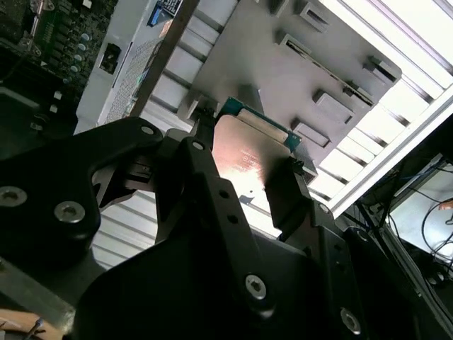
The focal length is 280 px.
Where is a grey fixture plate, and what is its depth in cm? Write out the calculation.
Location: (248, 56)
Edge pixels: (225, 26), (365, 114)
Size in pixels = sqrt((365 - 225)^2 + (114 - 26)^2) = 165 px
Physical size ≈ 21.7 cm
Distance = focal length * physical size / size in pixels = 280 * 21.7 / 165 = 36.8 cm
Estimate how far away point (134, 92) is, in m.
0.325
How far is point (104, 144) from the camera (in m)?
0.089
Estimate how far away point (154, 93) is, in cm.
37.3
